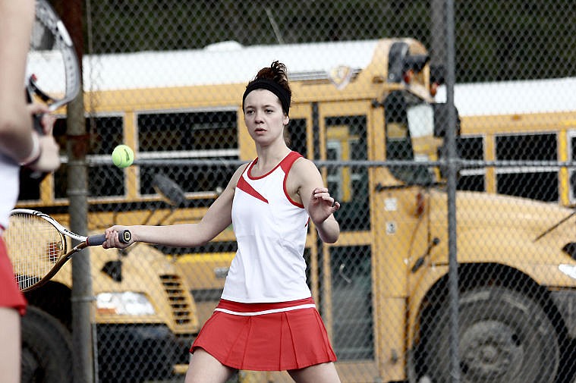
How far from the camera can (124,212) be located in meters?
14.9

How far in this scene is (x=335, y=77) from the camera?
14758 mm

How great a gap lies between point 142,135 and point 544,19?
2229 cm

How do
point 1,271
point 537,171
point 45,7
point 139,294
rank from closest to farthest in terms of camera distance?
point 1,271
point 45,7
point 139,294
point 537,171

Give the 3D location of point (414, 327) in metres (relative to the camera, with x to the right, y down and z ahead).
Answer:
(0.98, 1.05, 14.28)

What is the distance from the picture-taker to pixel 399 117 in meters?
15.0

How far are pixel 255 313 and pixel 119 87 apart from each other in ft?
28.6

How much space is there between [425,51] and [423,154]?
1.58m

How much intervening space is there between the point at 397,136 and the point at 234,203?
775cm

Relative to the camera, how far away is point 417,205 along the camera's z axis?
578 inches

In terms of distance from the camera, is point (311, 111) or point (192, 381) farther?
point (311, 111)

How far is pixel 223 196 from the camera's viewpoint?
7.60 m

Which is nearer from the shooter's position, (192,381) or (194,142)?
(192,381)

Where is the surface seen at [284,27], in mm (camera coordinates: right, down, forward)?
(-57, -3099, 34781)

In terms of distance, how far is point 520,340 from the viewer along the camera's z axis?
14.2 m

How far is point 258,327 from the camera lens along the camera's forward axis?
6992mm

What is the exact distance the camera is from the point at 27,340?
13.6 metres

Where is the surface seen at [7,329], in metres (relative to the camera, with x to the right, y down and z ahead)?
(-0.64, 0.31, 4.17)

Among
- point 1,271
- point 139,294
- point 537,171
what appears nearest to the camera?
point 1,271

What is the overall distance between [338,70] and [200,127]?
1283 mm

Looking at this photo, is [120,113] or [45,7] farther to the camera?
[120,113]

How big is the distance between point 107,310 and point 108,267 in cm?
32

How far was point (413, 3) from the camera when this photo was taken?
38.7 meters
